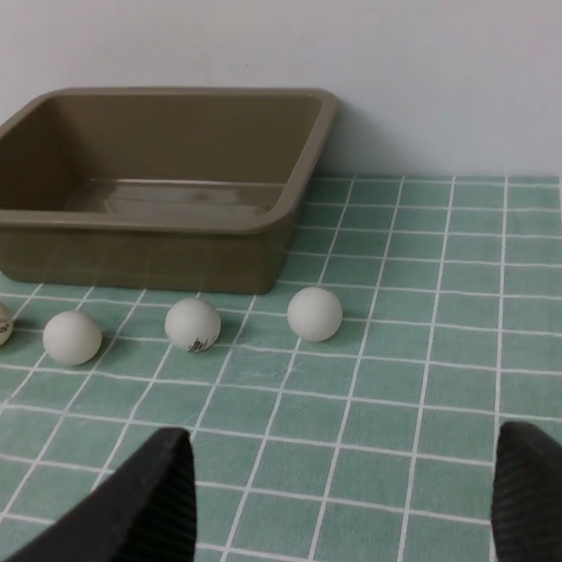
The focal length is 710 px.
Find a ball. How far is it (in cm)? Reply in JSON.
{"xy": [315, 314], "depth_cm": 50.0}
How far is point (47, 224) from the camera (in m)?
0.52
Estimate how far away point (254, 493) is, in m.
0.43
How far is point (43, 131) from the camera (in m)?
0.69
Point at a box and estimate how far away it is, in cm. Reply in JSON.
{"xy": [116, 227], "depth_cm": 51.1}
